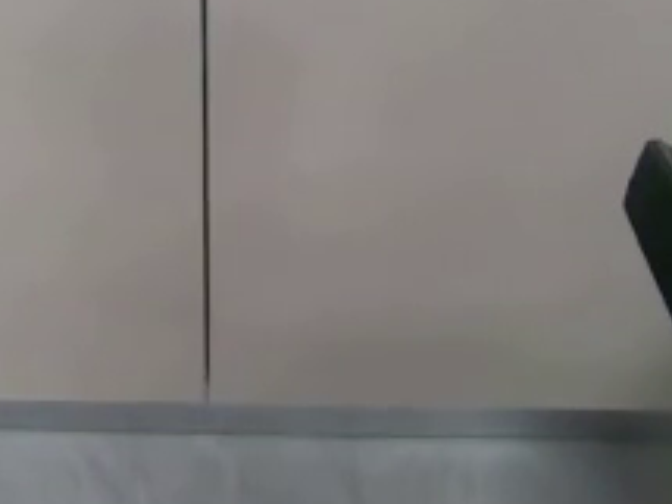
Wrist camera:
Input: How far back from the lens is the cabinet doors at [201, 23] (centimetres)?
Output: 57.2 cm
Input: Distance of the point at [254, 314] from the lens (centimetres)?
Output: 75.4 cm
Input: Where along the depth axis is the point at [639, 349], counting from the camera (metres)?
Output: 0.805 m
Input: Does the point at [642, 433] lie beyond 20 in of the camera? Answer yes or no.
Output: Yes
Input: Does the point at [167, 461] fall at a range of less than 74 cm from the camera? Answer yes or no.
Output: No
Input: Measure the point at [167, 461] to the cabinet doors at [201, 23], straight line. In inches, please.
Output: 19.5 in
